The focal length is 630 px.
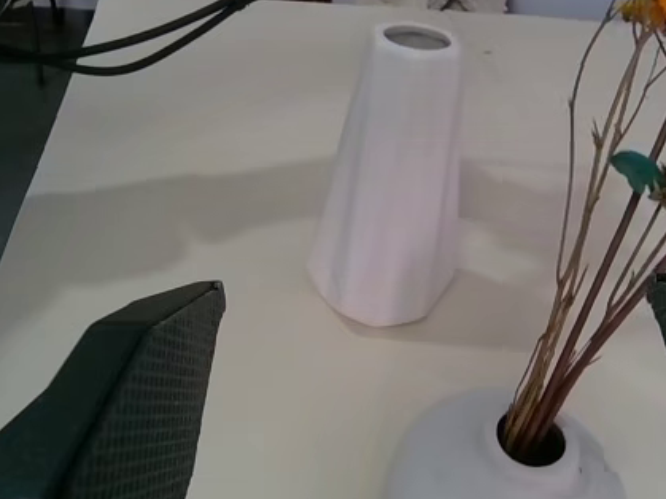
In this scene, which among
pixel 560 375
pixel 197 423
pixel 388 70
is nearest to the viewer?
pixel 197 423

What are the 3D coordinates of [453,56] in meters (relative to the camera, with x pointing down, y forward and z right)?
(-0.084, 0.267, 0.053)

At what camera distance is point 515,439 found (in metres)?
0.175

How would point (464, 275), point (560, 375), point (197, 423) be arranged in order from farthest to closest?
point (464, 275)
point (560, 375)
point (197, 423)

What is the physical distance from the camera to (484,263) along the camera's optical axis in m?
0.376

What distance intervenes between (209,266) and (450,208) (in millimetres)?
141

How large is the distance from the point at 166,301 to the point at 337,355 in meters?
0.227

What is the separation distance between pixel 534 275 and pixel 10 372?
0.917ft

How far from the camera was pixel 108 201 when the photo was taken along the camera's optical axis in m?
0.402

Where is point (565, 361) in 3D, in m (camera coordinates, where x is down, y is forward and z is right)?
(0.031, 0.168, 0.064)

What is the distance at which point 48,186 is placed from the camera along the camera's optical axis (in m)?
0.407

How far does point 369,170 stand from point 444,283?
91mm

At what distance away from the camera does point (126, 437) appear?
0.227 feet

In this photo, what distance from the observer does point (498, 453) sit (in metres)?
0.167

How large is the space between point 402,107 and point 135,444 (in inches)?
8.59

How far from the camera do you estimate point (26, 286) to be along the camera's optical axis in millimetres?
335

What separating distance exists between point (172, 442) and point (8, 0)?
0.264m

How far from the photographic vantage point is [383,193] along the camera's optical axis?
0.282 metres

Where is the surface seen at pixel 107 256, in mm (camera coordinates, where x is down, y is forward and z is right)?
(4, 360, -125)

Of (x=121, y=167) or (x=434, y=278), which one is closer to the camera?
(x=434, y=278)

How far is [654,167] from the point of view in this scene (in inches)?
6.02

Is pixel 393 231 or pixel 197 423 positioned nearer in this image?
pixel 197 423

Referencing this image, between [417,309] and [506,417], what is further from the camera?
[417,309]
